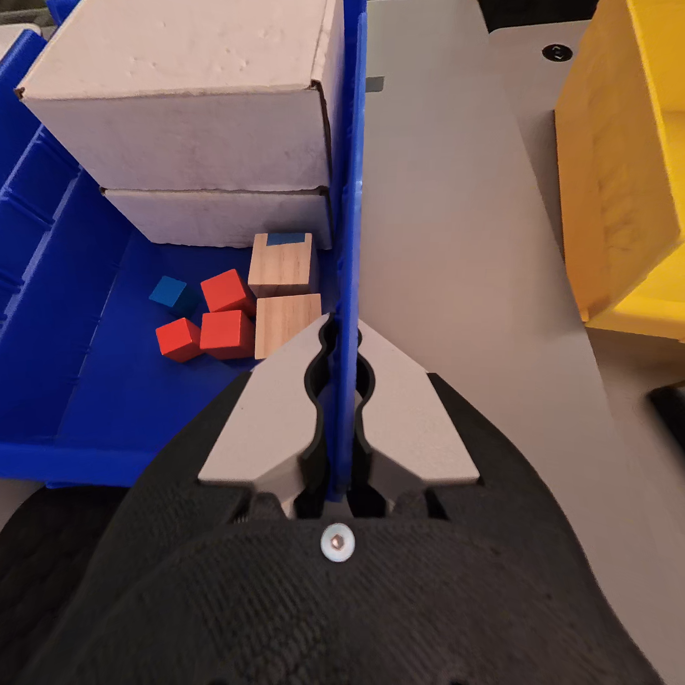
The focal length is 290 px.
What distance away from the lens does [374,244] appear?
0.23 meters

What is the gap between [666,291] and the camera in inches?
6.94

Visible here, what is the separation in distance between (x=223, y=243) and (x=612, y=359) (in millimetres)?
316

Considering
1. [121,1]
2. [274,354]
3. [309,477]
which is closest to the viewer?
[309,477]

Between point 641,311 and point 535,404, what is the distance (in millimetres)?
87

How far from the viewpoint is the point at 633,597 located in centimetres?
14.8

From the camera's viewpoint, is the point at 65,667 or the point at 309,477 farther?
the point at 309,477

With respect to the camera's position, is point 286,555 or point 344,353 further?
point 344,353

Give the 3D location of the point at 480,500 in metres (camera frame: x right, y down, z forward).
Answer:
(0.029, 0.033, 0.060)

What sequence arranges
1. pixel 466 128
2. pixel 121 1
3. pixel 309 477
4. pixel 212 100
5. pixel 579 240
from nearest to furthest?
pixel 309 477
pixel 212 100
pixel 121 1
pixel 579 240
pixel 466 128

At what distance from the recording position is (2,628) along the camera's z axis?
143 mm

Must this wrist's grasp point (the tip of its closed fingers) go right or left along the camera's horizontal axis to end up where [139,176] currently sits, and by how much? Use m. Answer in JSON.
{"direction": "left", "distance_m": 0.123}

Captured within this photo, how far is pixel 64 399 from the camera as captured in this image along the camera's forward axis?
19.4 centimetres

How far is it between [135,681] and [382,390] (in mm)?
70

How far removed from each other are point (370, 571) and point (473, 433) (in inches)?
1.69

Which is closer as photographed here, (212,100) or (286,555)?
(286,555)

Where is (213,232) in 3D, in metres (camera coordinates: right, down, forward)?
(-0.096, -0.082, 0.215)

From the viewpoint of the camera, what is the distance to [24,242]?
17.7 centimetres

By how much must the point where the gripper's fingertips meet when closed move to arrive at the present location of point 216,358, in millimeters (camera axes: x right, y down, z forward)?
(-83, 24, 40)

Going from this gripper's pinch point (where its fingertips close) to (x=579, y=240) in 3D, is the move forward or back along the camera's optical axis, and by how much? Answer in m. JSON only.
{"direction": "forward", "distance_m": 0.078}

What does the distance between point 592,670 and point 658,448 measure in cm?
24.9

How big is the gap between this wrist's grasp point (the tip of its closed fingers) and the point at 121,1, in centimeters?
21.8

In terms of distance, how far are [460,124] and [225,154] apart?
0.24 m

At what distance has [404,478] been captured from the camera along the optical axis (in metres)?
0.07

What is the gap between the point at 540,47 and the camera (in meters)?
0.36

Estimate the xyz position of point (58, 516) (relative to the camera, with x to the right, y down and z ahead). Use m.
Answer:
(-0.158, 0.097, 0.160)

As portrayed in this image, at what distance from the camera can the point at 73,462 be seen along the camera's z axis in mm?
130
